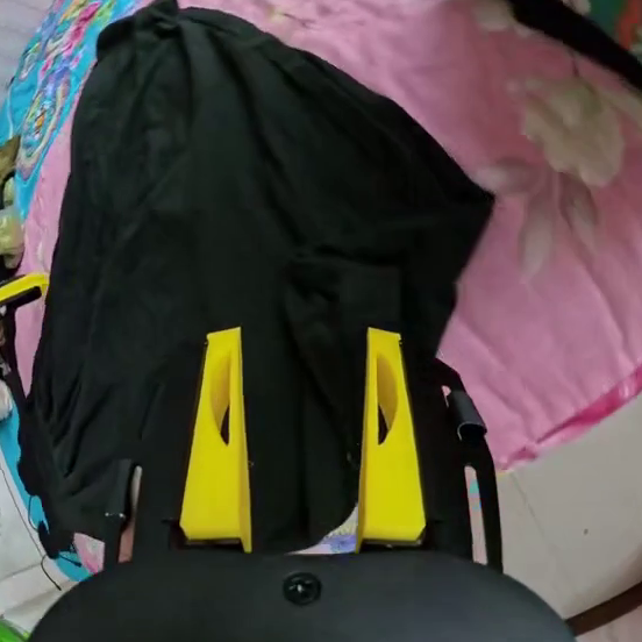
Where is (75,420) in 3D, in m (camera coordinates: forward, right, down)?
(0.534, -0.503, 0.200)

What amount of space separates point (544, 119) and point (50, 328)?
2.878 ft

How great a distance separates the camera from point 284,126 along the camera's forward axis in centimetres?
30.7

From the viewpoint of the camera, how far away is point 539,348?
0.235m

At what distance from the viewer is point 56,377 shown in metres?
0.569

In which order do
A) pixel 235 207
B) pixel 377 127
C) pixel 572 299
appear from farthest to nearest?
1. pixel 235 207
2. pixel 377 127
3. pixel 572 299

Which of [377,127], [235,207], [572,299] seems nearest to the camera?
[572,299]

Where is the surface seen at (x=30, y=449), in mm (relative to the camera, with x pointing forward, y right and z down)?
(756, -949, 412)

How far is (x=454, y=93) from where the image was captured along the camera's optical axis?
0.795ft

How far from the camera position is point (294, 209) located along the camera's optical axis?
1.027 feet

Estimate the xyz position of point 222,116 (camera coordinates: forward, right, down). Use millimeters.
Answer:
(337, -114, -244)

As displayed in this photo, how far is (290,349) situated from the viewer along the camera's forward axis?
12.86 inches

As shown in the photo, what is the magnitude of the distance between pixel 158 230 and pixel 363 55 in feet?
1.026

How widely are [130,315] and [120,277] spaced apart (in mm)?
61

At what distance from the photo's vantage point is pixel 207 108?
1.137 ft

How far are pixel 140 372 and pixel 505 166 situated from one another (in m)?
0.490

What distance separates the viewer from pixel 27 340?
73.4 cm

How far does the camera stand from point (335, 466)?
30.7 centimetres

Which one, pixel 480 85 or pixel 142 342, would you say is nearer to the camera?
pixel 480 85

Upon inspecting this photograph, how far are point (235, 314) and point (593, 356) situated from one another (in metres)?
0.347

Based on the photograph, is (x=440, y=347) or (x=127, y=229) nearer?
(x=440, y=347)

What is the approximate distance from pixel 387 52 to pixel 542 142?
174mm

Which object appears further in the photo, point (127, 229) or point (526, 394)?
point (127, 229)
